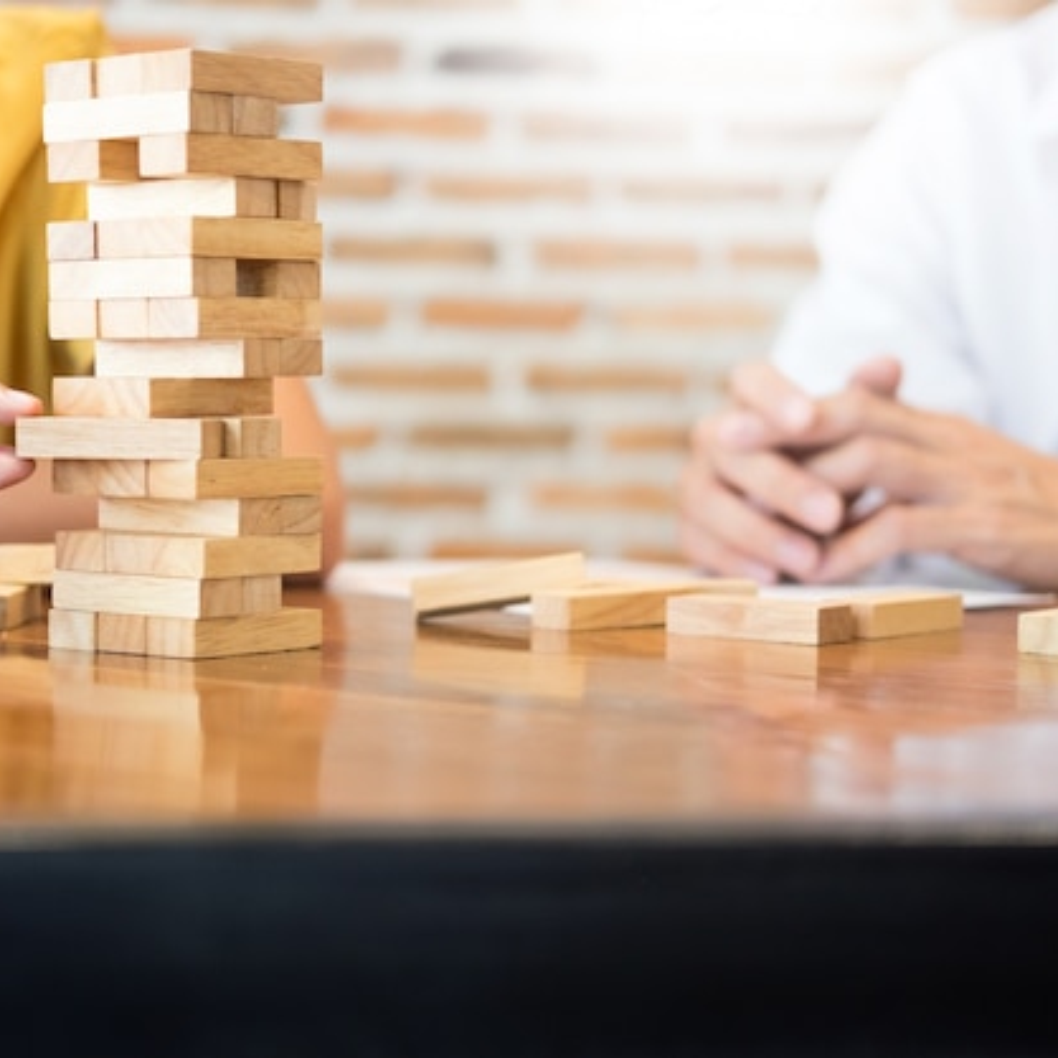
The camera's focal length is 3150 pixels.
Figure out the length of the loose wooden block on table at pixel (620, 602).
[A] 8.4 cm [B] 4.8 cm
A
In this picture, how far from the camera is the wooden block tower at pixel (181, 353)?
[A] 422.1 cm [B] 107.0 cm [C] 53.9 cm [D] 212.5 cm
B
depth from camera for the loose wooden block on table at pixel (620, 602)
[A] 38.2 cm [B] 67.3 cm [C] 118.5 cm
C
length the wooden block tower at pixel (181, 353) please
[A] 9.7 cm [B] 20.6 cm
B
